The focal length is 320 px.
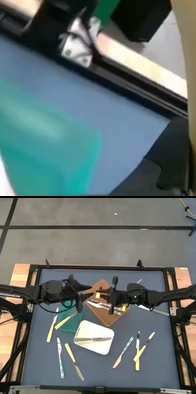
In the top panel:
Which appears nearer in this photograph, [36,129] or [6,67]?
[36,129]

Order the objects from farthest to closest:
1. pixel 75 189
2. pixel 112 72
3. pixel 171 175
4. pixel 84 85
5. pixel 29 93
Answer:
pixel 112 72
pixel 84 85
pixel 29 93
pixel 75 189
pixel 171 175

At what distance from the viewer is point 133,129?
530mm

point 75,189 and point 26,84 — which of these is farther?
point 26,84

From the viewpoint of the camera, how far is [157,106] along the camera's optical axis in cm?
60.3

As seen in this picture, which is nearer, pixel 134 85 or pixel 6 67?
pixel 6 67

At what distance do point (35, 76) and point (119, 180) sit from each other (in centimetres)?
20.2

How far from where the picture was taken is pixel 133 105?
580 millimetres

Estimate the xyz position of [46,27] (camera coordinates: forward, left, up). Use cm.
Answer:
(54.3, 8.1, 11.5)

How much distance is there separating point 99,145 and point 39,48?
25.2 centimetres

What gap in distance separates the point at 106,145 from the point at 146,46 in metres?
2.672

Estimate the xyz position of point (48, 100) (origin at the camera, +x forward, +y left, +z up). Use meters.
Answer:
(0.483, 0.068, -0.004)

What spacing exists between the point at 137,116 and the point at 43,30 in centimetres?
21.3

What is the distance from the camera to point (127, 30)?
294.4 centimetres

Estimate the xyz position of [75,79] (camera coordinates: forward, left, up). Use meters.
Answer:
(0.556, 0.035, 0.032)

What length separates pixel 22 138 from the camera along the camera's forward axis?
40.5 cm

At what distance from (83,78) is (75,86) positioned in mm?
34

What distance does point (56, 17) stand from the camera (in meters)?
0.534

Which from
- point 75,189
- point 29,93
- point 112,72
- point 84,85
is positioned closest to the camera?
point 75,189

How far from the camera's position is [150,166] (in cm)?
6.9

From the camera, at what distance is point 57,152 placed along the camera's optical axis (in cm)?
40.5

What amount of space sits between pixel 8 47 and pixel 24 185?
0.819 feet

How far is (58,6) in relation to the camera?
1.712 ft
